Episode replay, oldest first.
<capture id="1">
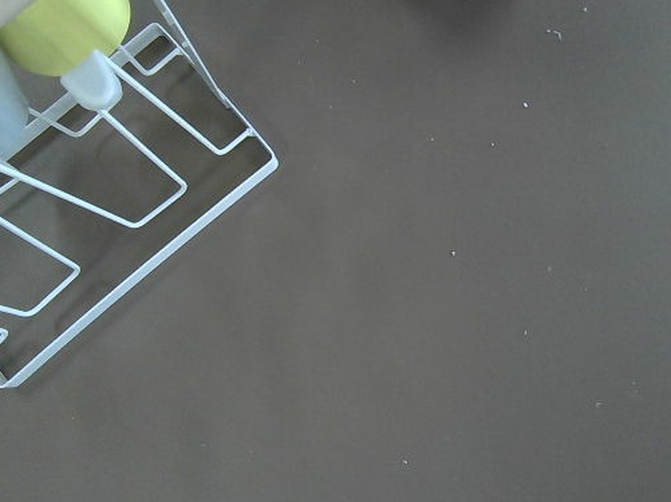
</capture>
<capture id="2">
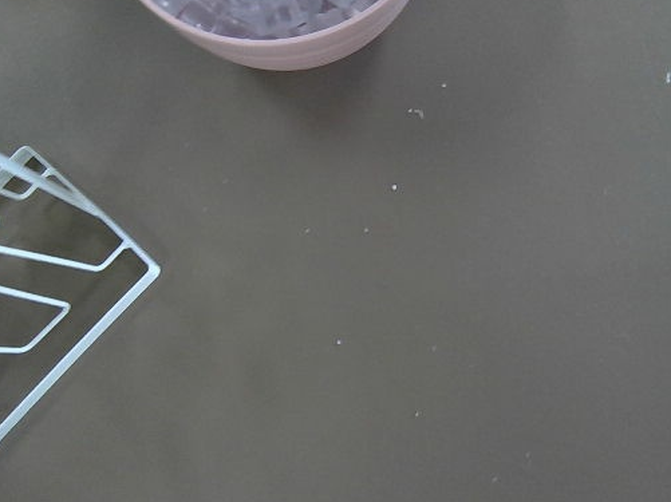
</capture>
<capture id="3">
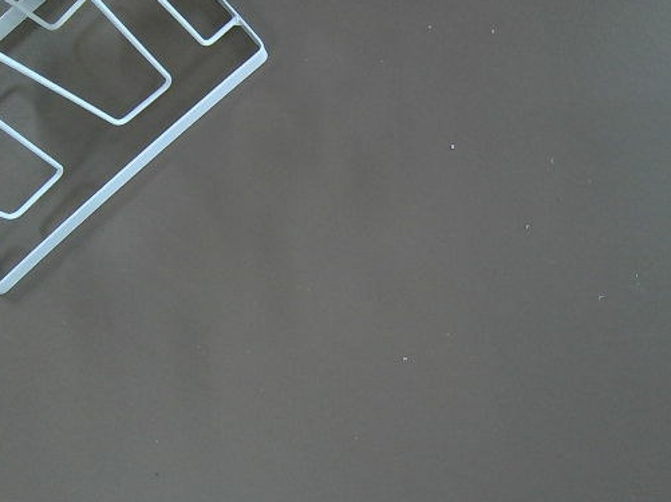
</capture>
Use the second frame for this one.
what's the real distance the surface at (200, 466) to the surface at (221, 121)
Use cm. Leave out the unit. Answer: 23.1
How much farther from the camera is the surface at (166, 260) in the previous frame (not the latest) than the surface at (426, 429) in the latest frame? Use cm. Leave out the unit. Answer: 5.6
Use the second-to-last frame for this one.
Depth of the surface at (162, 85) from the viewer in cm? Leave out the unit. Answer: 44.7
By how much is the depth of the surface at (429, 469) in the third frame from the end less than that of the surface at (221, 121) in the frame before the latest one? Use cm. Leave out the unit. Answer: 6.6
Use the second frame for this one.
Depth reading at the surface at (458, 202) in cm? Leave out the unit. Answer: 40.7
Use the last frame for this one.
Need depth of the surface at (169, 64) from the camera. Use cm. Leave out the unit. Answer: 40.0
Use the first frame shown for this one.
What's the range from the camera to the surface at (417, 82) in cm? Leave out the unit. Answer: 41.9
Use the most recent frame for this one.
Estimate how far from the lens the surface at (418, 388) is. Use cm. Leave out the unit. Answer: 36.8
